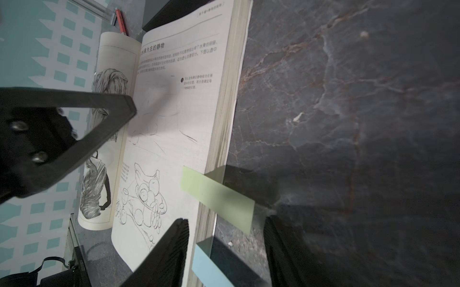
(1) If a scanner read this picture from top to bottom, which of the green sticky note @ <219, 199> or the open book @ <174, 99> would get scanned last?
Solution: the green sticky note
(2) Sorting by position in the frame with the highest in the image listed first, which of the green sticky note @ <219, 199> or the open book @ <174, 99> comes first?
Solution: the open book
